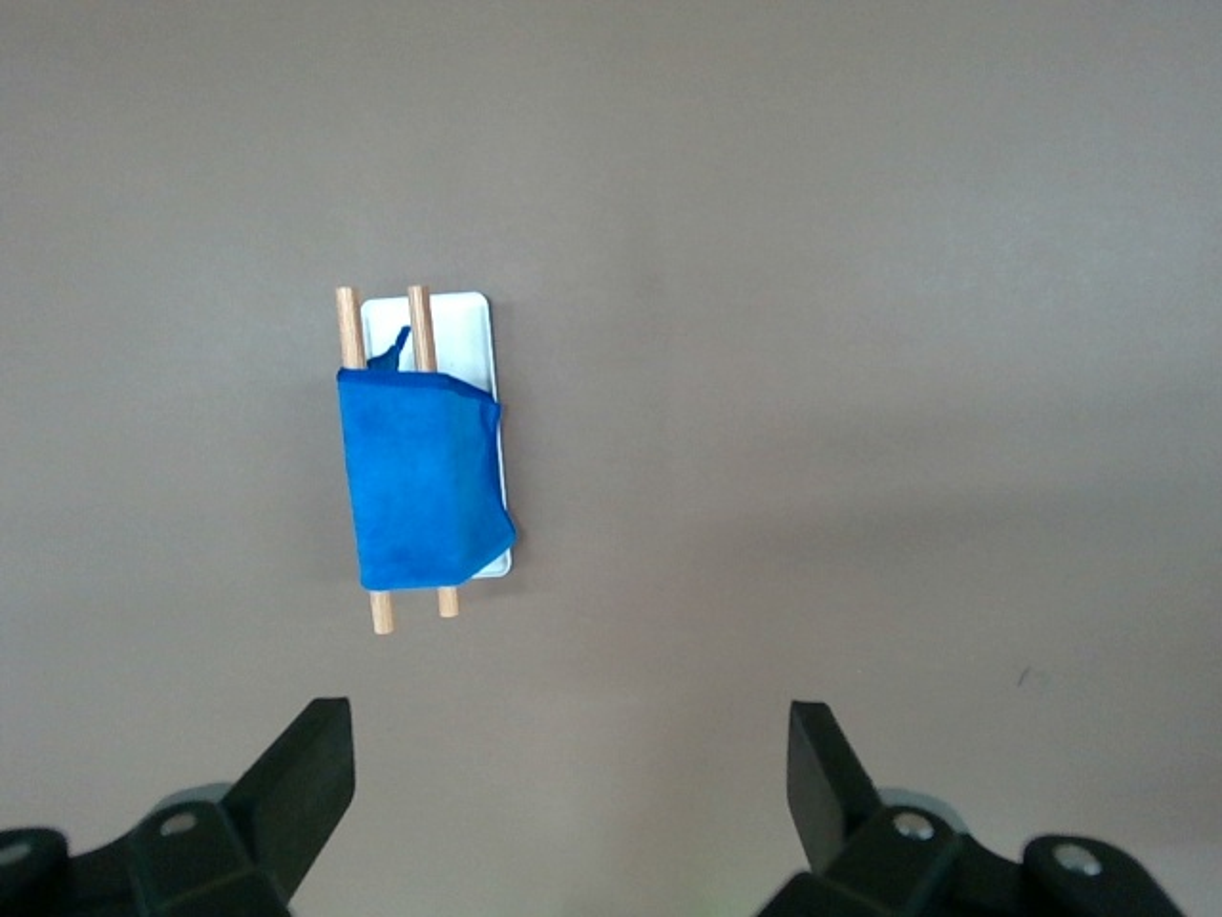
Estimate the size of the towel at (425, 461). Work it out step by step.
True size ≈ 15.3 cm
Endpoints: (415, 373), (441, 586)
Apparent size = √((441 − 415)² + (586 − 373)²) = 215 px
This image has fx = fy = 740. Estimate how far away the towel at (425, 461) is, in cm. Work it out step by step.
Depth = focal length × true size ÷ apparent size = 740 × 15.3 ÷ 215 = 52.7 cm
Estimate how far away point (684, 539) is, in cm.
63.9
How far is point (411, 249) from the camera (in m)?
0.613
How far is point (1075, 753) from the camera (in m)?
0.656
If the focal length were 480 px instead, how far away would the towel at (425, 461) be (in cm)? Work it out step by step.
Depth = focal length × true size ÷ apparent size = 480 × 15.3 ÷ 215 = 34.2 cm
